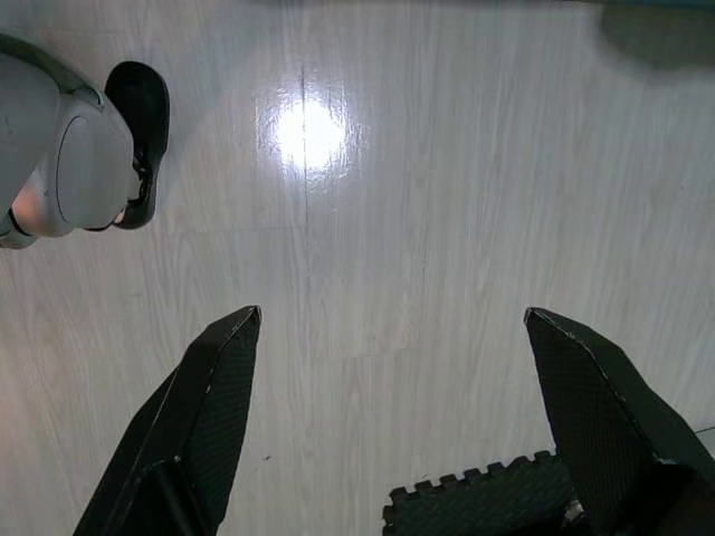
Operator: Say the depth of the pale wood floor at pixel (447, 201).
(A) 14 cm (B) 64 cm (C) 7 cm (D) 30 cm
Robot: B
Operator: What depth does the camera see the spot at (25, 273) at?
(A) 56 cm (B) 90 cm
Robot: A
Operator: Could you work out the distance between the pale wood floor at pixel (447, 201) and the spot at (491, 266)?
(A) 13 cm (B) 7 cm
Robot: A
Operator: Estimate the distance from the camera to the spot at (491, 266).
(A) 68 cm (B) 37 cm (C) 127 cm (D) 20 cm
Robot: A
